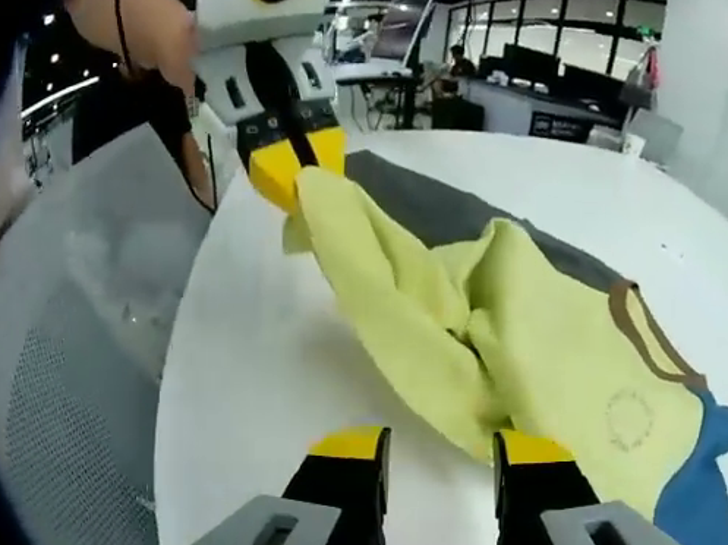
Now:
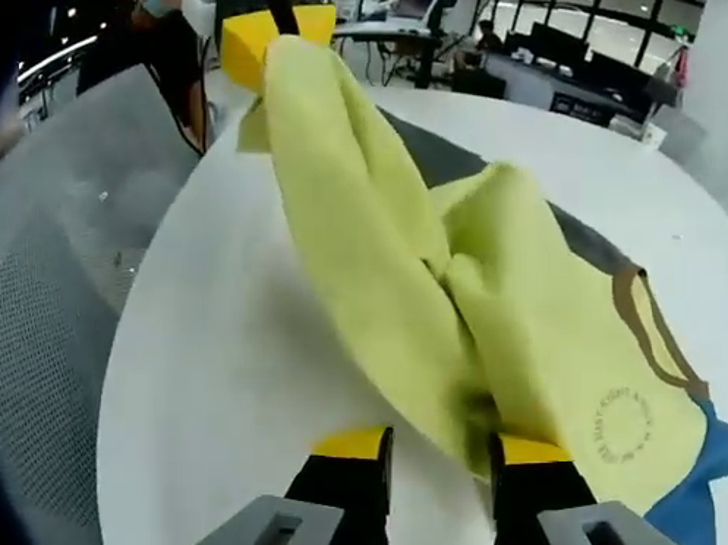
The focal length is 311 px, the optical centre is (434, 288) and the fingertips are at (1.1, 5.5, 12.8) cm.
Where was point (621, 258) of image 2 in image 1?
[614, 276]
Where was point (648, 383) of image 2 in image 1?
[647, 382]
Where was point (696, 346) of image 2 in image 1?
[690, 343]
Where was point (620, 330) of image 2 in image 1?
[618, 340]
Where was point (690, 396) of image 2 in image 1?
[688, 388]
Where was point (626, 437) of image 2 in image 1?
[632, 428]
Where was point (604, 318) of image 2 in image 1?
[603, 332]
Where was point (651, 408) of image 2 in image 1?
[651, 402]
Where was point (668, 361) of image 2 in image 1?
[665, 360]
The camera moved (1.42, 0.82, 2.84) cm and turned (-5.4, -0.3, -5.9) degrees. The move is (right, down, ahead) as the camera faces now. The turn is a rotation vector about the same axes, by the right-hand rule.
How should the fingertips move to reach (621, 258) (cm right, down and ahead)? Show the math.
Match in image 1: (614, 276)
Lens distortion: too large to triangulate
Depth ≈ 26.0 cm
Right of the camera ≈ 18.0 cm
Down from the camera ≈ -2.9 cm
Offset = (right, down, depth) − fingertips = (18.0, -2.9, 26.0) − (1.1, 5.5, 12.8) = (16.9, -8.4, 13.2) cm
Between the fingers? no
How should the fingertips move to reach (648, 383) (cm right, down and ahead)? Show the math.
Match in image 1: (647, 382)
Lens distortion: too large to triangulate
Depth ≈ 16.6 cm
Right of the camera ≈ 14.3 cm
Down from the camera ≈ 6.4 cm
Offset = (right, down, depth) − fingertips = (14.3, 6.4, 16.6) − (1.1, 5.5, 12.8) = (13.2, 0.9, 3.8) cm
Between the fingers? no
